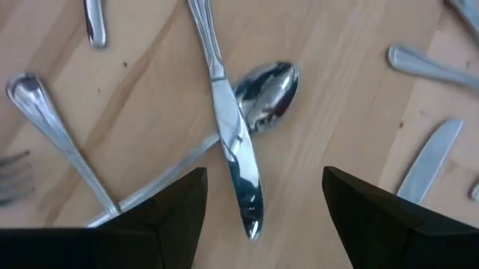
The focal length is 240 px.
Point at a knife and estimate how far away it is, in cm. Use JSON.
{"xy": [233, 152], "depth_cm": 14.9}
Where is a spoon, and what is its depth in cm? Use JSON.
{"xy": [261, 85], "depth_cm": 15.4}
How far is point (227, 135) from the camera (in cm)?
15.1
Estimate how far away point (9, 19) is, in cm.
15.5
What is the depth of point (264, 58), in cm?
17.5
